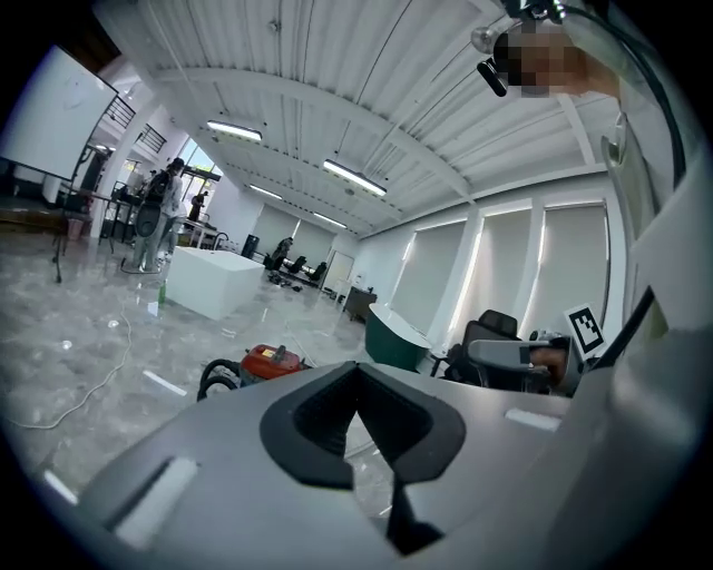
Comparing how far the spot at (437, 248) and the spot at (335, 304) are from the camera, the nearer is the spot at (437, 248).
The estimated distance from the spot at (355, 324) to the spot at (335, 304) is 1.51 m.
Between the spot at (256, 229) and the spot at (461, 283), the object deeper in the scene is the spot at (256, 229).
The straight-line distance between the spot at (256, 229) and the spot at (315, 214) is 2.17 m.
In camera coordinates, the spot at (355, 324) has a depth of 3.77 m.
